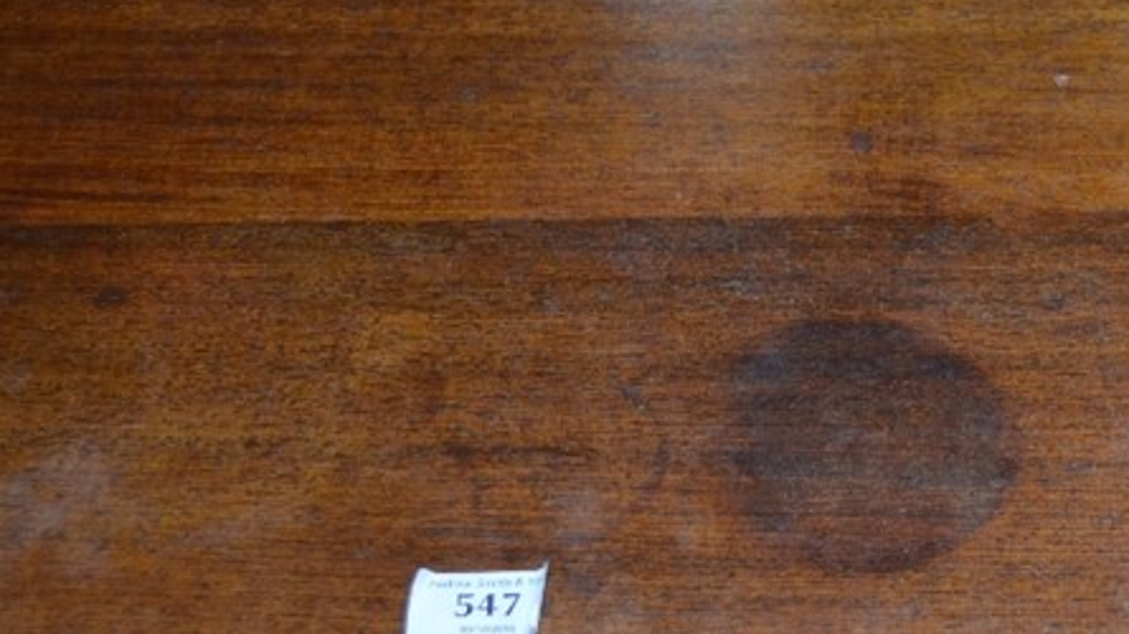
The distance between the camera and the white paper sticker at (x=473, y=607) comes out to 1196 mm.
